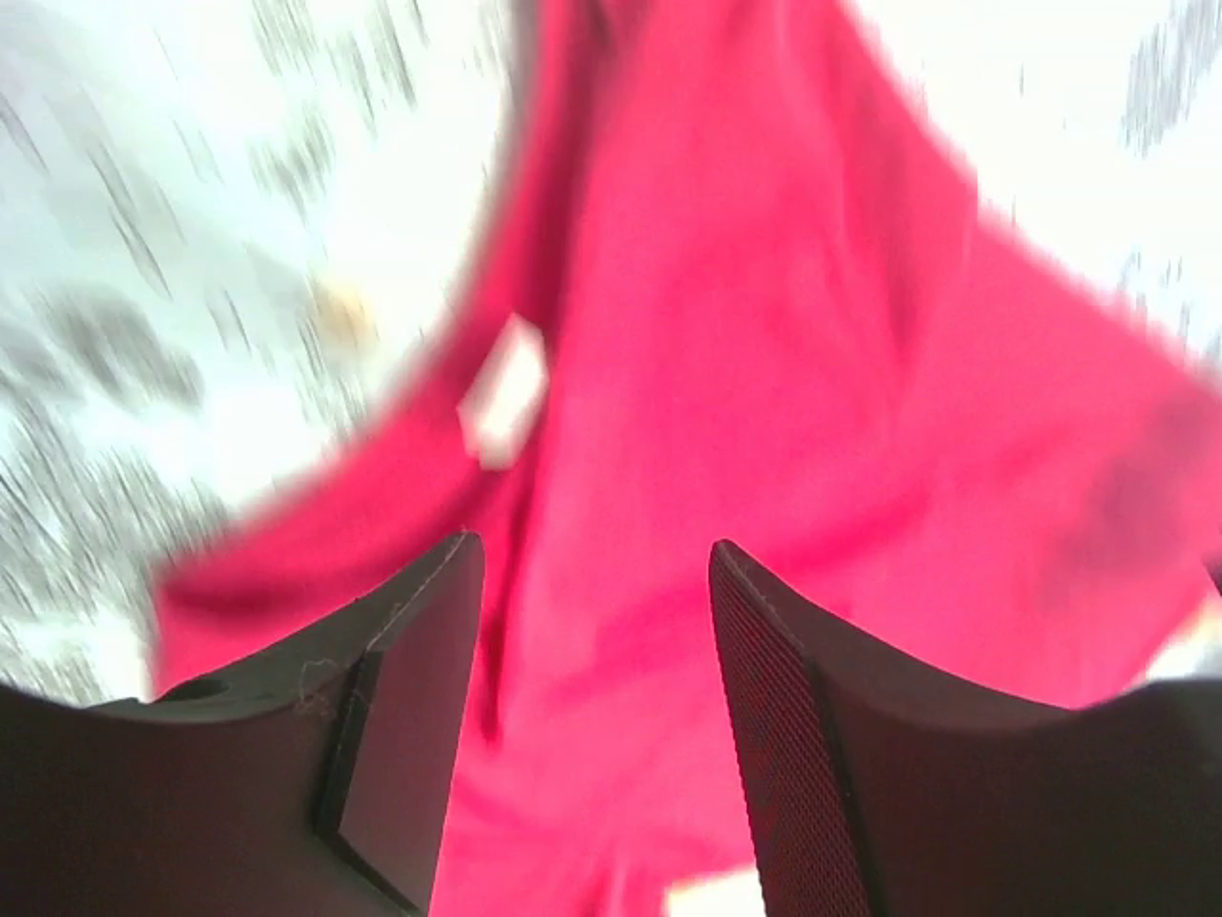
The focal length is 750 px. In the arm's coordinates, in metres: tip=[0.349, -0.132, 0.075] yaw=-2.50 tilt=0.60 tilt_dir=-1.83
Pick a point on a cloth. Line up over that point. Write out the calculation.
Cloth: at (812, 367)
Spot straight below the gripper: (493, 445)
Offset right in the image ≈ 0.106 m
Offset up in the image ≈ 0.001 m
Image right, in the arm's axes = (cos(yaw), sin(yaw)) = (cos(-2.50), sin(-2.50)) = (-0.801, -0.598)
Image up, in the arm's axes = (-sin(yaw), cos(yaw)) = (0.598, -0.801)
Move = offset right · image right + offset up · image up = 0.106 · (-0.801, -0.598) + 0.001 · (0.598, -0.801) = (-0.084, -0.064) m
Goal = tip + move = (0.349, -0.132) + (-0.084, -0.064) = (0.265, -0.196) m
Length of the move = √((-0.084)² + (-0.064)²) = 0.106 m
Lined up already (within 0.02 m)? 0.106 ≥ 0.02, so no
